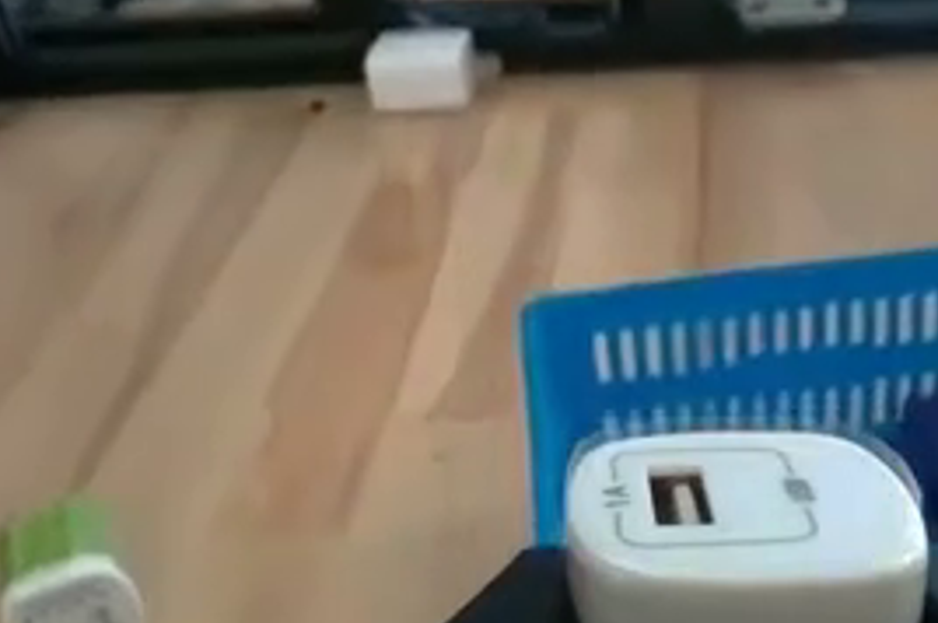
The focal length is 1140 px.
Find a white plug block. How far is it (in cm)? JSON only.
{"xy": [421, 57], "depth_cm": 54.1}
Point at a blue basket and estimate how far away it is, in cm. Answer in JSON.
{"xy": [785, 348], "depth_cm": 31.6}
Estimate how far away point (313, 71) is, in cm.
58.2
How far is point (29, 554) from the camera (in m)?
0.278
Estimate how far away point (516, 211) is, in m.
0.462
